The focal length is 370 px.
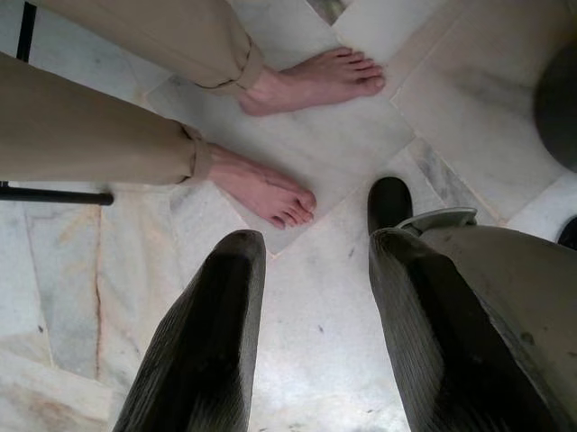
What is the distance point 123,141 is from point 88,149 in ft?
0.140

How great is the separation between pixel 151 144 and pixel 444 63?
0.478 meters

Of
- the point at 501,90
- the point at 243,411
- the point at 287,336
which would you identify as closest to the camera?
the point at 243,411

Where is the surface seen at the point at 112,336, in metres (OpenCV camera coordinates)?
(-0.371, 0.252, 0.742)

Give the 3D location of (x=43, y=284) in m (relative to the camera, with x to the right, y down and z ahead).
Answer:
(-0.530, 0.152, 0.766)

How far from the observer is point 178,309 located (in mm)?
66

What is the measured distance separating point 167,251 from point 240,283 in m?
0.678

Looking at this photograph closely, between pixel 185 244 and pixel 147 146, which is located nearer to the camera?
pixel 147 146

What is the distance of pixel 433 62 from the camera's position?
1.957ft

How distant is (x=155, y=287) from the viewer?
714 mm

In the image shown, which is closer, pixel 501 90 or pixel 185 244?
pixel 501 90

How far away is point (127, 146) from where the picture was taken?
396 mm

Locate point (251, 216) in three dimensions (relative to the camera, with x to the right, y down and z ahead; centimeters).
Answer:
(-7.4, 0.4, 66.2)

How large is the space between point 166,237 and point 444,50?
0.594 m

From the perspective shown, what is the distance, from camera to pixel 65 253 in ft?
2.460

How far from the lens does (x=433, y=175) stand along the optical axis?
0.607 m

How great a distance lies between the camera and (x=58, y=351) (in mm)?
771

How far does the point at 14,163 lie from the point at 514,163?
0.658 m

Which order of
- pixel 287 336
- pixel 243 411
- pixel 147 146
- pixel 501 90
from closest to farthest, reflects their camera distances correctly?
pixel 243 411
pixel 147 146
pixel 501 90
pixel 287 336

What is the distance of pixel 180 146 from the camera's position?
485 mm

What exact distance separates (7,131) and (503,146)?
64.4 centimetres

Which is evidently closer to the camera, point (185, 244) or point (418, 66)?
point (418, 66)

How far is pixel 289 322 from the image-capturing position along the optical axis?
66.4 centimetres
